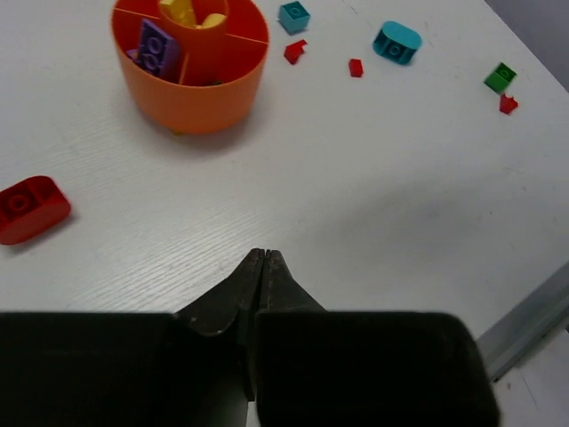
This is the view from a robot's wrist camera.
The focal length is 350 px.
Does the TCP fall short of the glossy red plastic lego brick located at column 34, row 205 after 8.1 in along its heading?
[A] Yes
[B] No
B
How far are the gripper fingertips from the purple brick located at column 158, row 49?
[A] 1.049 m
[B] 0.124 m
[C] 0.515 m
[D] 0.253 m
D
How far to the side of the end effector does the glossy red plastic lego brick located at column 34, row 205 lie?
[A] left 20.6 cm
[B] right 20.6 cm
A
